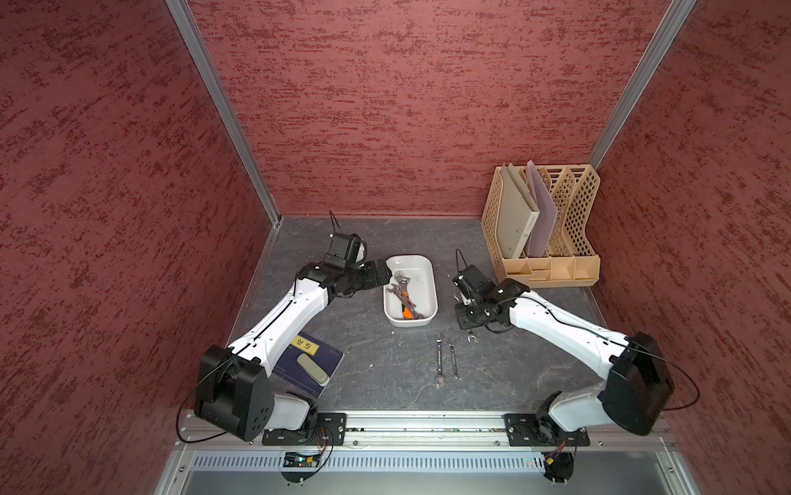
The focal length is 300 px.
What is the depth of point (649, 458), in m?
0.739
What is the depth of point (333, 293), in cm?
60.3
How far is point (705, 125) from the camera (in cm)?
67.2
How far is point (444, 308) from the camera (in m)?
0.973
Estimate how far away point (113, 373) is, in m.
0.576
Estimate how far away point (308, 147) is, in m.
1.022
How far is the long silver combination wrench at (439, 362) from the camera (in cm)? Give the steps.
Physical size ≈ 14.1 cm
Endpoints: (439, 336), (439, 387)
Apparent size = 387 − 336 = 51 px
Distance = focal length × physical size ÷ apparent size = 300 × 14.1 ÷ 51 = 82.9 cm
